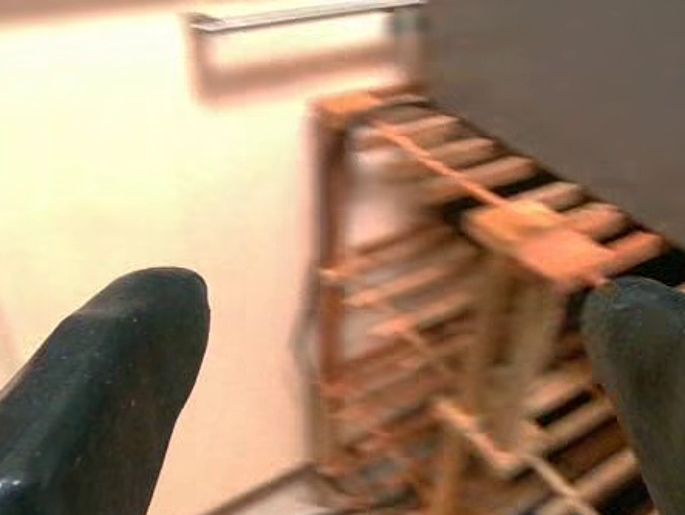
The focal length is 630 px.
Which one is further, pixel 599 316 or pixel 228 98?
pixel 228 98

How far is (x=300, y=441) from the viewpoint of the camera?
84.3 centimetres

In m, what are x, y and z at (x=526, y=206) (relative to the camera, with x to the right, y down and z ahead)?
(0.120, -0.033, 0.406)

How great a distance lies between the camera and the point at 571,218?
0.406m

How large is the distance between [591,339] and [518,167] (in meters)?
0.377

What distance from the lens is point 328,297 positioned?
25.77 inches

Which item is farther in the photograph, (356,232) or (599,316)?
(356,232)

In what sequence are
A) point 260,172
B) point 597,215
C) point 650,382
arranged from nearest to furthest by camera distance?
point 650,382 < point 597,215 < point 260,172

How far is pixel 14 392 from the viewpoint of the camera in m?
0.064

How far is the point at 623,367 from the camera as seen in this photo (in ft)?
0.303

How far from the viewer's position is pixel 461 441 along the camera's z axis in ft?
1.663

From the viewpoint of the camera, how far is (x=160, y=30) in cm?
43.3

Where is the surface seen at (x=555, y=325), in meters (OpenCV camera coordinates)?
(0.128, 0.041, 0.376)

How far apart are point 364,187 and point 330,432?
36.7 centimetres

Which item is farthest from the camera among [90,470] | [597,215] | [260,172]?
[260,172]

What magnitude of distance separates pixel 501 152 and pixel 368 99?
126 mm

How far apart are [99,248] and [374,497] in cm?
56.3

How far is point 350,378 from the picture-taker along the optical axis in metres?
0.751

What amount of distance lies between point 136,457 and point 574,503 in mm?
451

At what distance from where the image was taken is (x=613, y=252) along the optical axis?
0.376 metres

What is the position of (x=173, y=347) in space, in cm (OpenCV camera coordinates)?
(-2.3, 1.2, 8.8)

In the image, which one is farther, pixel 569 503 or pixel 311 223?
pixel 311 223
